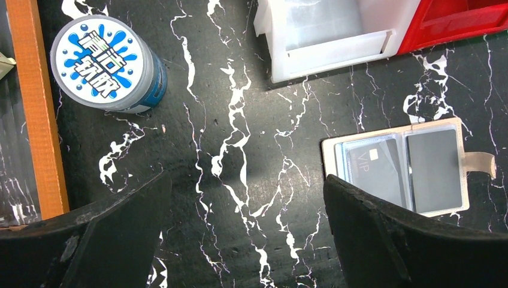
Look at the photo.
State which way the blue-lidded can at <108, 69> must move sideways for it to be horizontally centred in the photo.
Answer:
right
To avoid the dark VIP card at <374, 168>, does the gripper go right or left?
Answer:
left
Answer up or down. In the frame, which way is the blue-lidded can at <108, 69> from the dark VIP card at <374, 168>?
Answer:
up
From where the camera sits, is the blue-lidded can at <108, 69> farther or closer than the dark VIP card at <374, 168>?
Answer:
closer
